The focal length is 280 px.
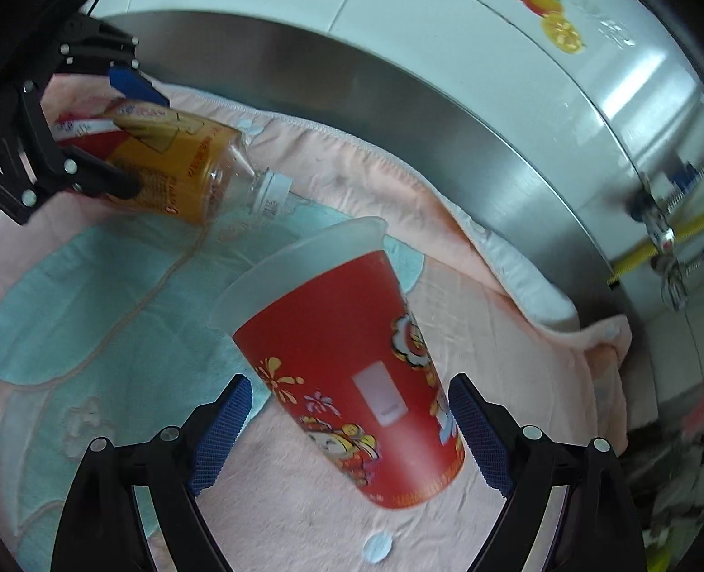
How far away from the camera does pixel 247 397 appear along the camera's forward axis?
103 mm

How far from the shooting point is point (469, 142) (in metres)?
0.215

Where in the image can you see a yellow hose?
[652,253]

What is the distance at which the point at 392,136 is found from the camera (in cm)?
23.1

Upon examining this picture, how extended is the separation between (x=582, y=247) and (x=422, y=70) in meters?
0.260

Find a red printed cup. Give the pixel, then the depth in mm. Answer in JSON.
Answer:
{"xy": [358, 393], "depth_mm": 85}

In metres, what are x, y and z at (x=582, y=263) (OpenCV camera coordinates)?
(0.283, -0.033, 0.255)

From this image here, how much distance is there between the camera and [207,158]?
0.118 m

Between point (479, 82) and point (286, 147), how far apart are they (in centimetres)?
18.6

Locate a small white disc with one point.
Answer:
[378,549]

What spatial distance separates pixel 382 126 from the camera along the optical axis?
0.746 ft

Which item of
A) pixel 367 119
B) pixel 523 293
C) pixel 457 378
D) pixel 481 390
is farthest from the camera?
pixel 523 293

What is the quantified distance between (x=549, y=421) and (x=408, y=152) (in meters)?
0.304

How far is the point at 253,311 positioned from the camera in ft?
0.278

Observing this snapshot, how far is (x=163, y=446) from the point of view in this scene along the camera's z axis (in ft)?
0.186

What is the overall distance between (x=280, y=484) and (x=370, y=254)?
11.8cm

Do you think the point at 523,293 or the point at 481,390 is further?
the point at 523,293

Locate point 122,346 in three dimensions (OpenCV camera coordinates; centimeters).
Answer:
(-12.1, 3.0, 10.7)

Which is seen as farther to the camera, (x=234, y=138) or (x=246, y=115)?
(x=246, y=115)

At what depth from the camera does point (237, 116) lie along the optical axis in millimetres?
208
